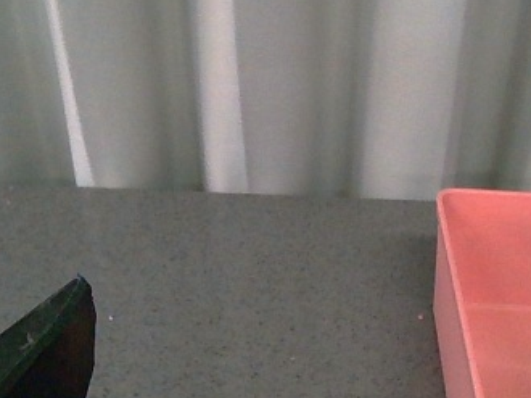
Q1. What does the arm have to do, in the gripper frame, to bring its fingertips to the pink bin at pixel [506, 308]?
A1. 15.8 cm right, 29.0 cm down and 30.4 cm forward

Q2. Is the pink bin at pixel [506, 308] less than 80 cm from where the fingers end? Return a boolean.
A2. True

